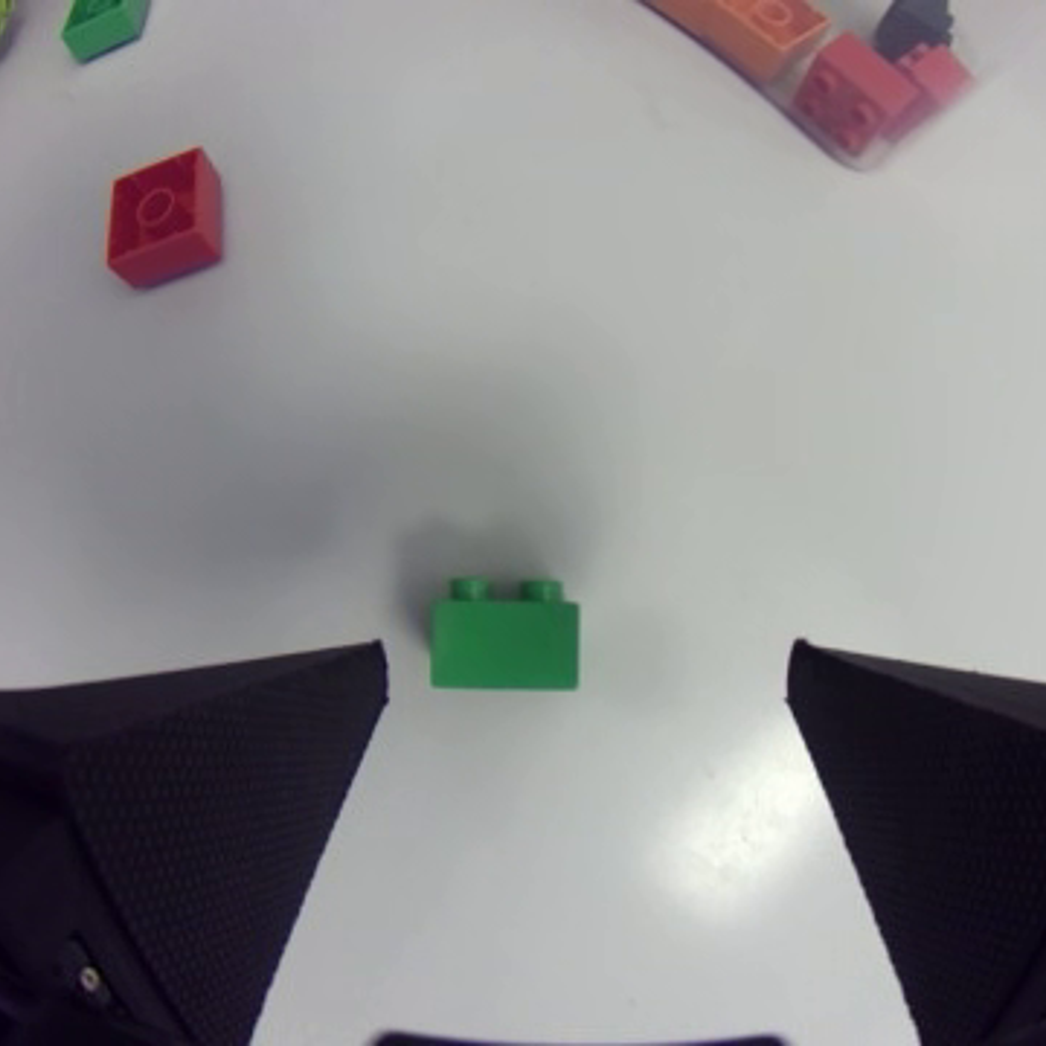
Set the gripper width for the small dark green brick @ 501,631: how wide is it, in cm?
2.1 centimetres
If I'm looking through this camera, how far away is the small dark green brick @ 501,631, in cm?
13.6 centimetres
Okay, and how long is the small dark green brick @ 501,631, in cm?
3.2 centimetres
